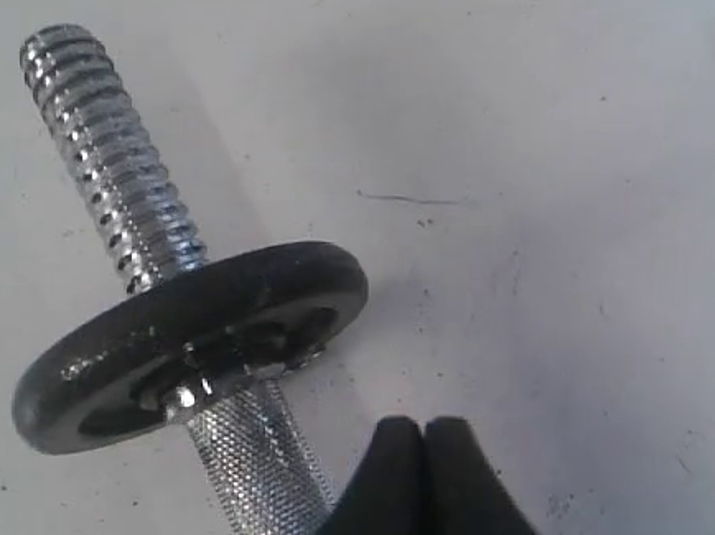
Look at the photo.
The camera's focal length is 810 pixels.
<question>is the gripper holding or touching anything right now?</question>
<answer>It doesn't appear to be holding anything; the dark fingertips look closed together.</answer>
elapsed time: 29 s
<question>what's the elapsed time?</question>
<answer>The elapsed time is 29 s.</answer>
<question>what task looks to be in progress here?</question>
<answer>Possibly reaching for a dumbbell handle</answer>
<question>From this vantage point, how far off is pixel <570, 74>?</question>
<answer>Approximately 0.299 m.</answer>
<question>Distance between pixel <81, 162> and the knurled bar located at <262, 488> please</question>
<answer>Approximately 0.091 m.</answer>
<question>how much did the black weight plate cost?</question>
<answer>Can't tell from the photo</answer>
<question>For this image, determine the depth of pixel <23, 226>.</question>
<answer>Approximately 0.273 m.</answer>
<question>What's the distance to pixel <81, 162> from the camera position?</question>
<answer>Approximately 0.205 m.</answer>
